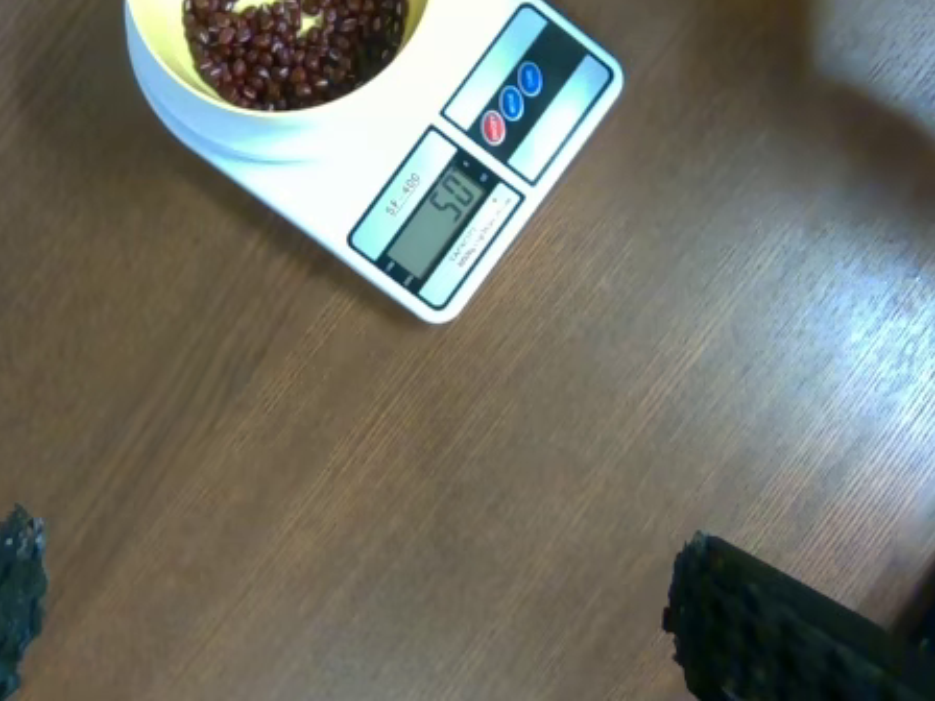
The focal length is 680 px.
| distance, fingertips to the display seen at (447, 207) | 237 millimetres |
